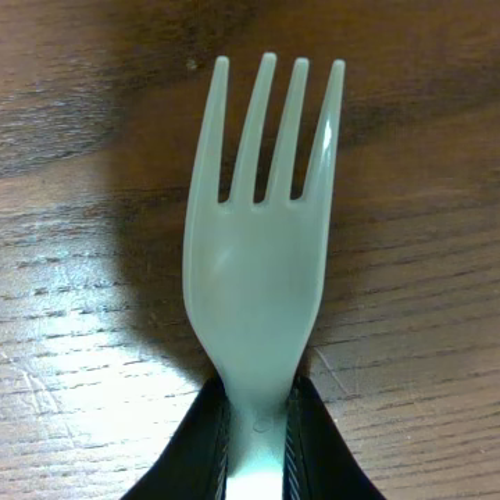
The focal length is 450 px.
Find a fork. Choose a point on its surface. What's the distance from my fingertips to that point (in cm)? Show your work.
Where the fingertips would meet: at (253, 413), depth ≈ 9.5 cm
Fork: at (253, 242), depth ≈ 8.2 cm
Ahead = object depth - fingertip depth = 8.2 - 9.5 = -1.3 cm
Right of the fingertips ≈ 0.0 cm
Down from the fingertips ≈ -3.6 cm
Distance = sqrt(ahead^2 + right^2 + down^2) = sqrt((-1.3)^2 + 0.0^2 + (-3.6)^2) = 3.8 cm
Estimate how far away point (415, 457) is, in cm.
10.7
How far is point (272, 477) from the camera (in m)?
0.101
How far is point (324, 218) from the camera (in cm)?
8.3
